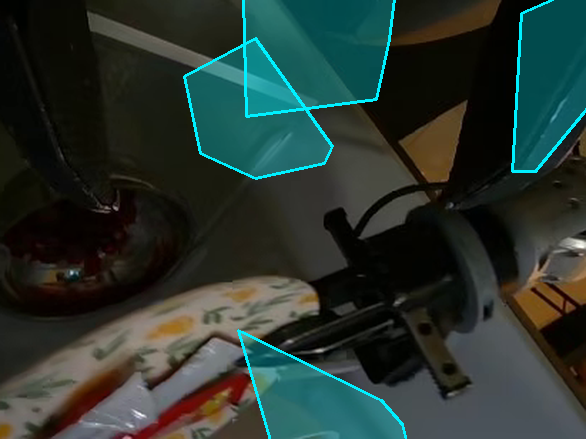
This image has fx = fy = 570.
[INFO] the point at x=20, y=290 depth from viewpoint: 47.6 cm
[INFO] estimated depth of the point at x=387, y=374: 28.1 cm
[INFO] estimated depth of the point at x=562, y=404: 38.9 cm
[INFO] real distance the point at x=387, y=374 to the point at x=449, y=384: 4.3 cm
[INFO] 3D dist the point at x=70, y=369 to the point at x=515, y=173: 16.8 cm
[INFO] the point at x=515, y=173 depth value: 9.2 cm
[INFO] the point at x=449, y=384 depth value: 24.3 cm
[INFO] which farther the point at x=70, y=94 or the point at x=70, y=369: The point at x=70, y=369
